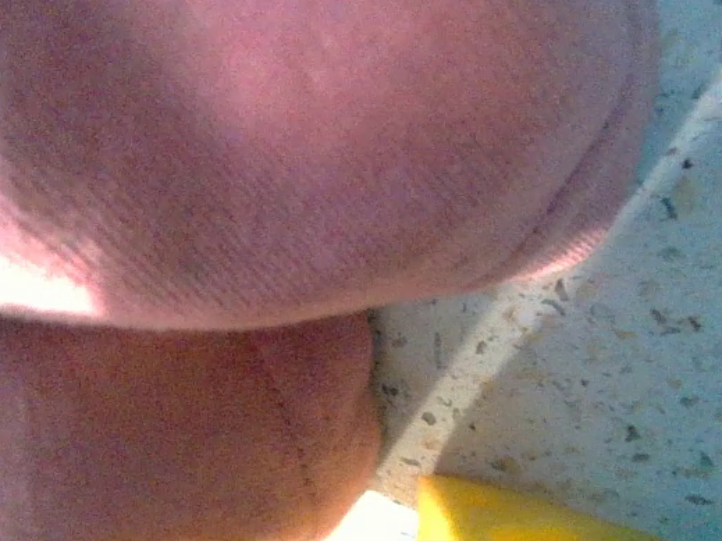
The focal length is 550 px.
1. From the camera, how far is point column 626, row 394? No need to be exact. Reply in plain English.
The depth of point column 626, row 394 is 73 millimetres.
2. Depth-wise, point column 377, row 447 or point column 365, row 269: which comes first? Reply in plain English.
Measured from the camera, the closer of point column 377, row 447 and point column 365, row 269 is point column 365, row 269.
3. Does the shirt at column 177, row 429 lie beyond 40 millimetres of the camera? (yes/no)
yes
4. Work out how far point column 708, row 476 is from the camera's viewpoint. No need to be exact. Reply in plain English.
By my estimate, point column 708, row 476 is 70 millimetres from the camera.
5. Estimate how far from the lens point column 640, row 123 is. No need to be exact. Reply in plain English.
The distance from the camera to point column 640, row 123 comes out to 66 millimetres.
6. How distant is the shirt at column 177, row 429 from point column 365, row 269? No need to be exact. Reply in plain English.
Taking depth into account, point column 365, row 269 and the shirt at column 177, row 429 are 32 millimetres apart.
